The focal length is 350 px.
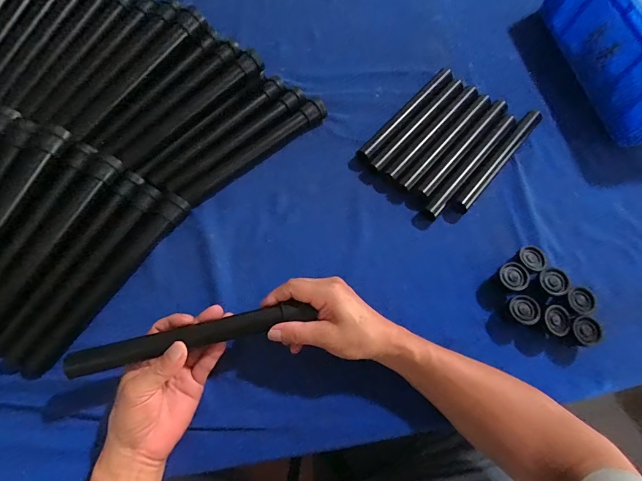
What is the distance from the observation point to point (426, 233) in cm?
47.1

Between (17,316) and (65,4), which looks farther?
(65,4)

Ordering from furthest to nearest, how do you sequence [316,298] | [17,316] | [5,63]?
1. [5,63]
2. [17,316]
3. [316,298]

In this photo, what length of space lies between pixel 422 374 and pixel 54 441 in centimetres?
39.8

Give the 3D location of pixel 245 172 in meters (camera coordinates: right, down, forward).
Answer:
(-0.107, -0.097, 0.490)

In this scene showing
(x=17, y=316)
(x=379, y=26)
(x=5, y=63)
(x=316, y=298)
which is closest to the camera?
(x=316, y=298)

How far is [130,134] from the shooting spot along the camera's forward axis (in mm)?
474

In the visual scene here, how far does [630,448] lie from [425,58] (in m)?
1.29

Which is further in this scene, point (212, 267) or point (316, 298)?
point (212, 267)

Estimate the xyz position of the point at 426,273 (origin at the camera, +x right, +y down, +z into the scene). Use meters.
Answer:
(0.140, 0.044, 0.458)

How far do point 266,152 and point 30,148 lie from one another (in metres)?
0.28

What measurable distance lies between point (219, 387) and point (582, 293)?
0.45 metres

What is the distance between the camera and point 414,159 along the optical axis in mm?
491

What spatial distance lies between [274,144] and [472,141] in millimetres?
282

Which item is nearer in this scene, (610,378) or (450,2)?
(610,378)

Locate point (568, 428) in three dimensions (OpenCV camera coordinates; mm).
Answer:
(235, 179, 328)

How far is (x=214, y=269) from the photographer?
0.44 metres

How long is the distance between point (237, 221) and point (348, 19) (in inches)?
16.73

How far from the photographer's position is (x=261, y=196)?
48.1cm

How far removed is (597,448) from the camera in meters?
0.32

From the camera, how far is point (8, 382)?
382 mm

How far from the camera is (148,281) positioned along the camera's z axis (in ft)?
1.44

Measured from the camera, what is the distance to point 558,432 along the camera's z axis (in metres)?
0.32
